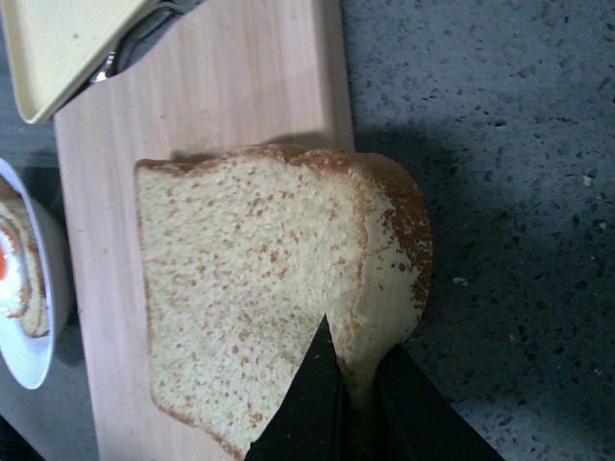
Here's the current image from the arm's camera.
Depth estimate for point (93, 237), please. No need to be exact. Close to 25 cm.
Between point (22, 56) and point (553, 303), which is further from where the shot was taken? It would be point (22, 56).
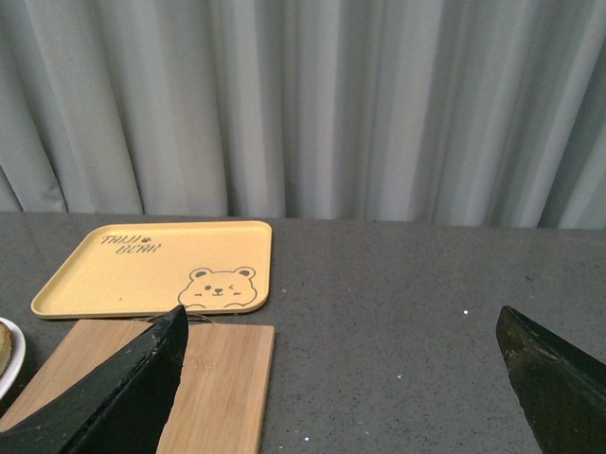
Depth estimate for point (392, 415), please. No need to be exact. Close to 37 cm.
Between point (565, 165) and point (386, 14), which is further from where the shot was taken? It would be point (565, 165).
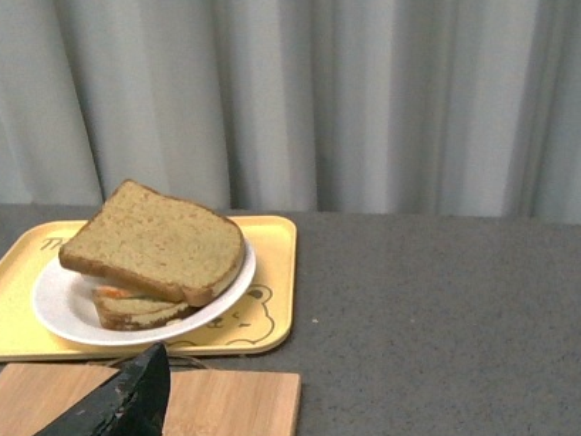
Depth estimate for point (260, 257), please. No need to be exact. Close to 63 cm.
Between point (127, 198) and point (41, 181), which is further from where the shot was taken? It would be point (41, 181).
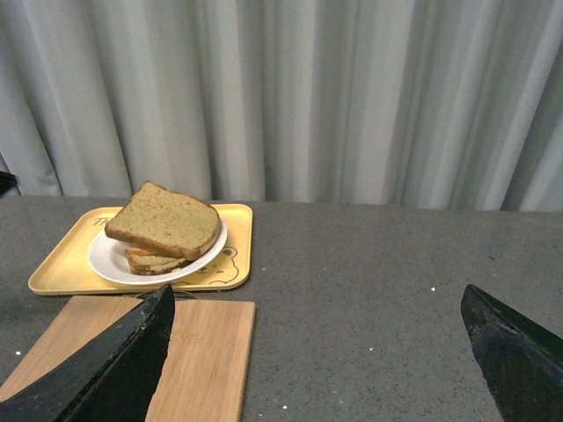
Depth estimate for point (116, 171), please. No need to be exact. Close to 69 cm.
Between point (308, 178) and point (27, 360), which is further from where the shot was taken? It would be point (308, 178).
